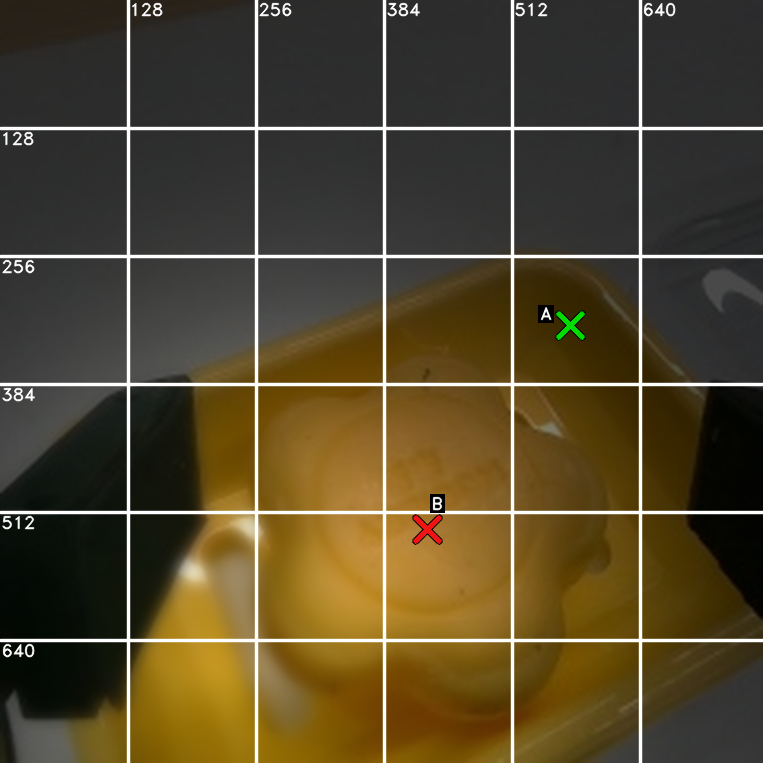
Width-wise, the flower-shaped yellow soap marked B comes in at 0.058 meters.
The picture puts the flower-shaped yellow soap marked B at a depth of 0.112 meters.
